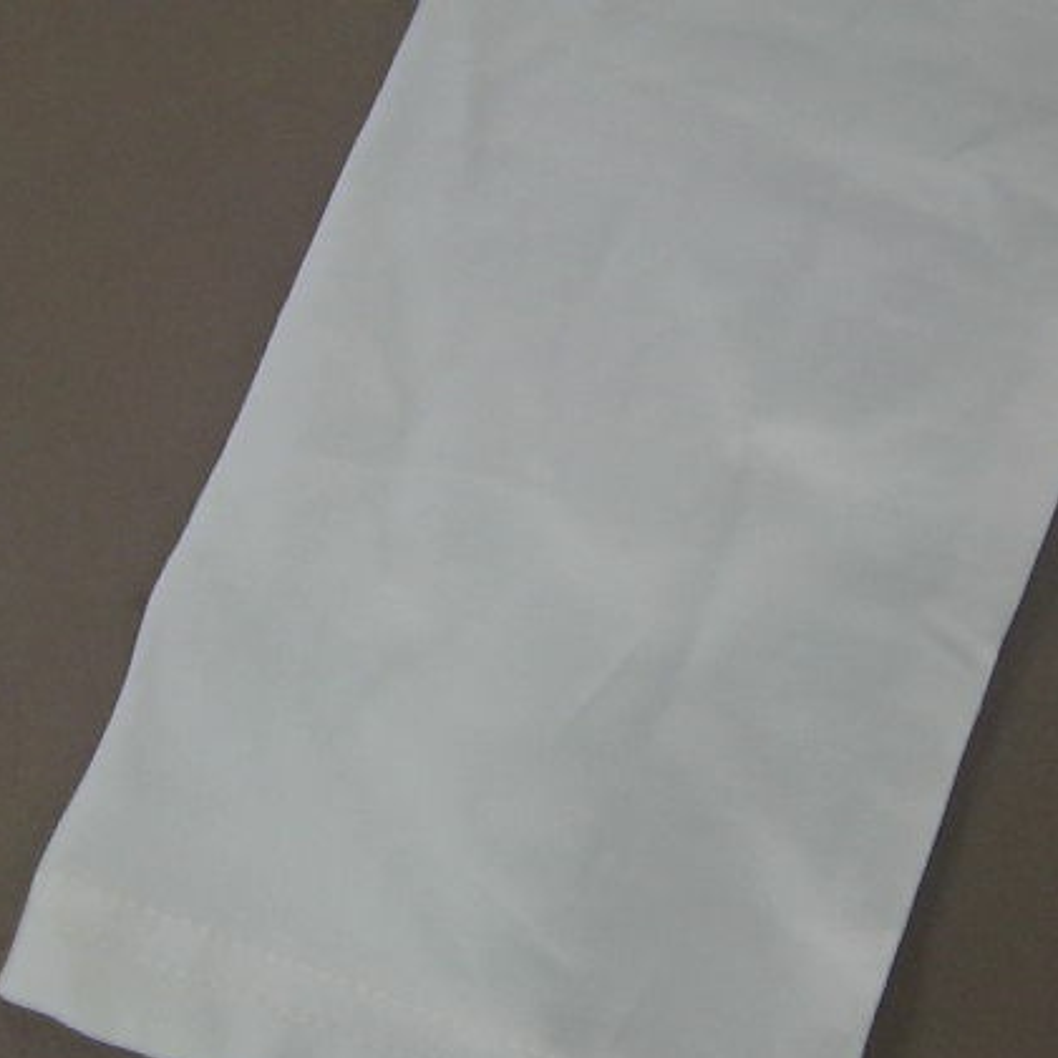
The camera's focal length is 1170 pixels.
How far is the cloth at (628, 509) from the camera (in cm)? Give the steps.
True size ≈ 12.5 cm
Opposite edges: (258, 378), (999, 641)
Size in pixels = √((999 − 258)² + (641 − 378)²) = 786 px
Depth = focal length × true size / size in pixels = 1170 × 12.5 / 786 = 18.6 cm
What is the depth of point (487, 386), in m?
0.190
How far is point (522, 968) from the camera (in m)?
0.169
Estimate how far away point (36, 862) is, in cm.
17.6
